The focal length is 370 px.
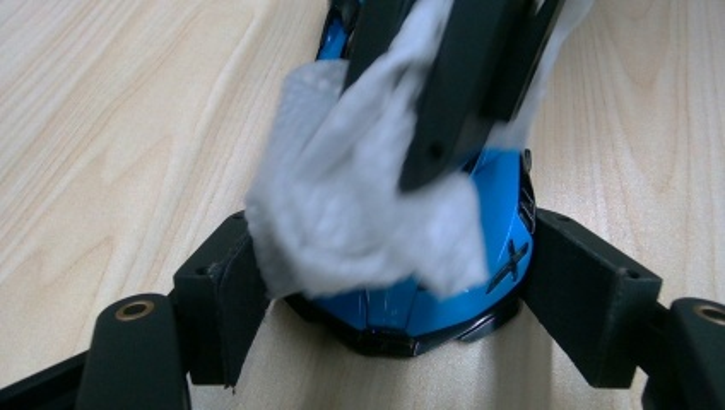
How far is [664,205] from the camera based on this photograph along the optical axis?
112 mm

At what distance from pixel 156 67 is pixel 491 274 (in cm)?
15.6

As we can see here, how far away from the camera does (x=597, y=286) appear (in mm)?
64

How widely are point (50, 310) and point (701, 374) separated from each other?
0.496 ft

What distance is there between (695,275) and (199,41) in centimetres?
19.6

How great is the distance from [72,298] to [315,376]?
3.13 inches

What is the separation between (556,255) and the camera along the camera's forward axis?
7.6cm

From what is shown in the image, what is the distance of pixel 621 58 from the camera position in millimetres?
139

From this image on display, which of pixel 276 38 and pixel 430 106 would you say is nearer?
pixel 430 106

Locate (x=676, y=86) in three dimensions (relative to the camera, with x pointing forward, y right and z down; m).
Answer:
(0.132, 0.112, -0.043)

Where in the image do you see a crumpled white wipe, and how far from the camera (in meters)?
(358, 212), 0.065 meters

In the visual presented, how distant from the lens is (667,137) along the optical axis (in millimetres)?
122

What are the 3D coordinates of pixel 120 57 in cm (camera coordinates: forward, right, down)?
(16.1, -10.6, -6.5)

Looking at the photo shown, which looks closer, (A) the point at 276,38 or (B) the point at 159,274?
(B) the point at 159,274

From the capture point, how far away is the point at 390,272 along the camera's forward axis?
0.065 metres

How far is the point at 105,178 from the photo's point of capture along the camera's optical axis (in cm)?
13.2

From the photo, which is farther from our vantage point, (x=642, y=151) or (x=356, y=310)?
(x=642, y=151)

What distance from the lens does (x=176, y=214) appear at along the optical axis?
12.3 centimetres
